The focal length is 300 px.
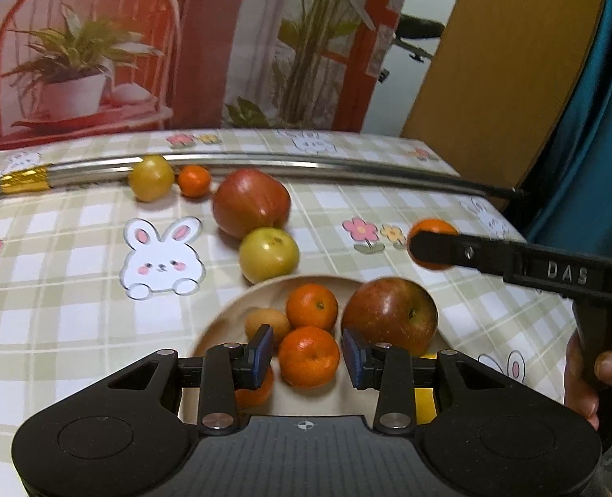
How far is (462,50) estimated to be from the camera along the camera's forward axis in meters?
0.483

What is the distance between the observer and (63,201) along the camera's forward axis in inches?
9.78

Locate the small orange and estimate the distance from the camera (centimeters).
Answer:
[309, 362], 16.6 centimeters

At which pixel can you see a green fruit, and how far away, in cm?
[269, 253], 21.8 cm

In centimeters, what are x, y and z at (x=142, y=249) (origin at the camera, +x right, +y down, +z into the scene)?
(-14.2, -0.1, 23.6)

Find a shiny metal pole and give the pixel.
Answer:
[312, 167]

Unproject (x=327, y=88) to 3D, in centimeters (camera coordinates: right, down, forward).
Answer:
(5.1, -39.0, 66.0)

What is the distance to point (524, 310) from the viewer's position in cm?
29.8

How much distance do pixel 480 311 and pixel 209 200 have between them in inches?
12.27

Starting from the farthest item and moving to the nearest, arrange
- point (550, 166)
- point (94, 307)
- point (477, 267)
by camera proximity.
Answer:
point (550, 166) > point (94, 307) > point (477, 267)

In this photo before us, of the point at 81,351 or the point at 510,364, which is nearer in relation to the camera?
the point at 81,351

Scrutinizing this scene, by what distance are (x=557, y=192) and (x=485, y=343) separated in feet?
1.699

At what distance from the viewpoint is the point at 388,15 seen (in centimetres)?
56.0

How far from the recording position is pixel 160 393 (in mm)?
68

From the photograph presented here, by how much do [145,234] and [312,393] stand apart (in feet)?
0.646

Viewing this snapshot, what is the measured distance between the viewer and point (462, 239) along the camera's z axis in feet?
0.472

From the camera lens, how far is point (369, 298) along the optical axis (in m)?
0.184

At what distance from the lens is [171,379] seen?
0.080 metres

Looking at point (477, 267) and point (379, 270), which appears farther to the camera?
point (379, 270)

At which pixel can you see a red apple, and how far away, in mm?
(391,315), 173 mm

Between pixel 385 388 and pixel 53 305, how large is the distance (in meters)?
0.241

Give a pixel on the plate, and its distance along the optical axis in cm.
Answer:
(220, 323), 18.1 cm
